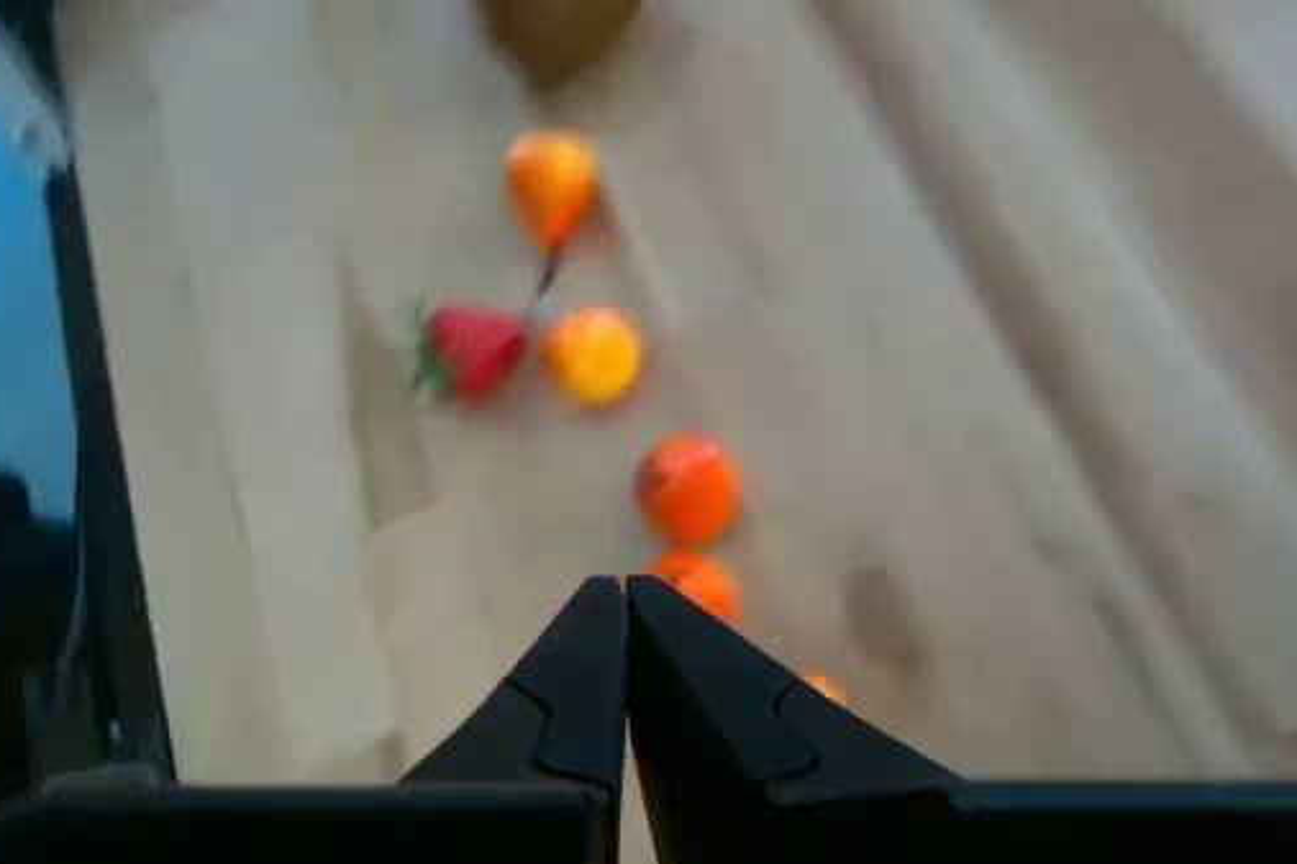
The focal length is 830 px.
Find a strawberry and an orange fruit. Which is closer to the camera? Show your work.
Strawberry: pixel (472, 337), depth ≈ 27.5 cm
Orange fruit: pixel (683, 475), depth ≈ 23.8 cm
Depths: 23.8 < 27.5
Closer to the camera: orange fruit
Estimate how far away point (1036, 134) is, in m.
0.251
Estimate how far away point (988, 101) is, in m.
0.258
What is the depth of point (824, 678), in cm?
23.9
